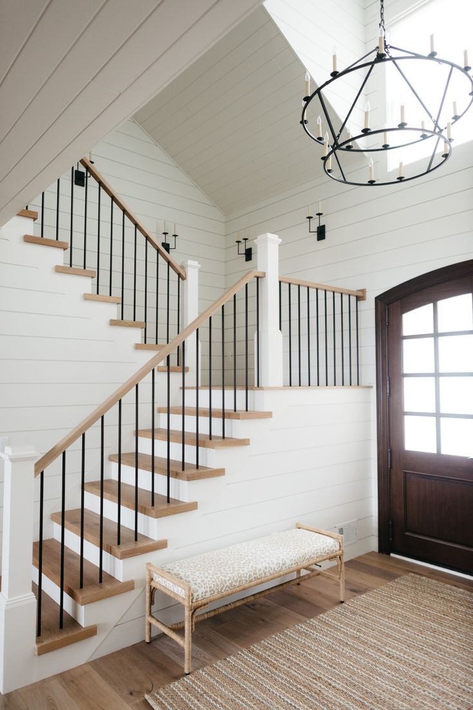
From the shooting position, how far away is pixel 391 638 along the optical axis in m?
2.78

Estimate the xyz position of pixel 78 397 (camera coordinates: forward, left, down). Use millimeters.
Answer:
(3744, 1208, 324)

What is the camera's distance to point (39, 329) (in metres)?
3.56

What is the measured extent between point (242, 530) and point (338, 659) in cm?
100

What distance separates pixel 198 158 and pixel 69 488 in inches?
151

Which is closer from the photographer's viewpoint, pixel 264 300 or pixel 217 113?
pixel 264 300

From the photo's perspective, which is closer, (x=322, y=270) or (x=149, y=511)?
(x=149, y=511)

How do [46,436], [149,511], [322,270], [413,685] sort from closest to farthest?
[413,685], [149,511], [46,436], [322,270]

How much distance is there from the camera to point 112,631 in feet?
8.77

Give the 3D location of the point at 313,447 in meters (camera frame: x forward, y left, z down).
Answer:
(3.89, -0.61, 0.73)

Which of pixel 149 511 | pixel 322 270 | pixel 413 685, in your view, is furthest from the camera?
pixel 322 270

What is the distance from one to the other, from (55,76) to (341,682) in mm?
2802

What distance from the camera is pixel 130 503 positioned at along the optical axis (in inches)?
119

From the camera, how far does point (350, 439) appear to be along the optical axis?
4.20 metres

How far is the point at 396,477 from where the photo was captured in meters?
4.15

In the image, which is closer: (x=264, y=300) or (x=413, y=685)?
(x=413, y=685)

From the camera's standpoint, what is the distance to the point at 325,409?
13.1ft

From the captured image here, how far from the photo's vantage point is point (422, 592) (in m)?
3.40

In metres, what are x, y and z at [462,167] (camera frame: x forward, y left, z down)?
(3.73, -1.72, -1.43)

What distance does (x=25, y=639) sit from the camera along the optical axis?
2359mm

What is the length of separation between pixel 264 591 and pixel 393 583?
3.71ft

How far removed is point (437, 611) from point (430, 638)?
385 mm

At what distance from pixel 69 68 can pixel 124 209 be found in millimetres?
2784
